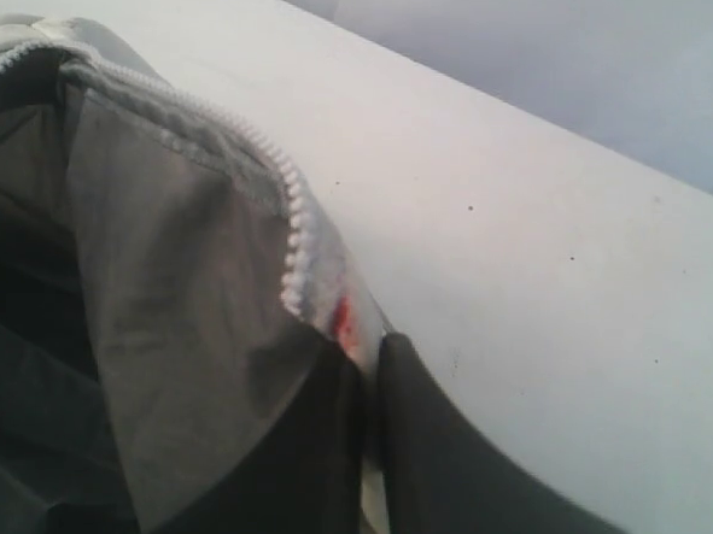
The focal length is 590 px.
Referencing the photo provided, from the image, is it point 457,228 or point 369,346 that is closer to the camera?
point 369,346

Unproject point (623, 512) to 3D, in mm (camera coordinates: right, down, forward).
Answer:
(169, 155, 390)

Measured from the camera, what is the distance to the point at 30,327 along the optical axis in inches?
12.00

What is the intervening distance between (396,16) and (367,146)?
0.123m

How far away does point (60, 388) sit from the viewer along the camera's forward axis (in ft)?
0.975

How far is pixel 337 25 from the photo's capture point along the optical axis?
0.477 metres

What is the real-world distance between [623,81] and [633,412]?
251 millimetres

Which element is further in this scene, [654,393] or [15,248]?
[654,393]

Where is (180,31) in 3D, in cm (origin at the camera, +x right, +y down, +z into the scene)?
(-13.1, -17.6, 43.7)

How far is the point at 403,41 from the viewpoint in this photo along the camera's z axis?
19.56 inches

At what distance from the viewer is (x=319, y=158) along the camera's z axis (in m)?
0.427

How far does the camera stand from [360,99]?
1.494ft

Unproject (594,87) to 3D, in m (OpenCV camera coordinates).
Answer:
(0.192, -0.145, 0.478)

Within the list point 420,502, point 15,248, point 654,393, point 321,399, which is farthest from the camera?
point 654,393

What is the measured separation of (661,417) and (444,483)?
0.412 metres

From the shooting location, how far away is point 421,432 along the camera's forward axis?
0.082 metres

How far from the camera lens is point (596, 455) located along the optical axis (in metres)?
0.399

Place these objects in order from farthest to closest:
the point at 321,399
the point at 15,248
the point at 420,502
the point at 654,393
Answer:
the point at 654,393, the point at 15,248, the point at 321,399, the point at 420,502

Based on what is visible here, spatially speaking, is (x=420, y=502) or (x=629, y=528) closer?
(x=420, y=502)

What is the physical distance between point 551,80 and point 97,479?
42.7 cm

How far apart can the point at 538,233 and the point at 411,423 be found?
0.391 meters

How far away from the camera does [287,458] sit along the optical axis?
7.7 centimetres

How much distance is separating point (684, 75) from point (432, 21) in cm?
19.5
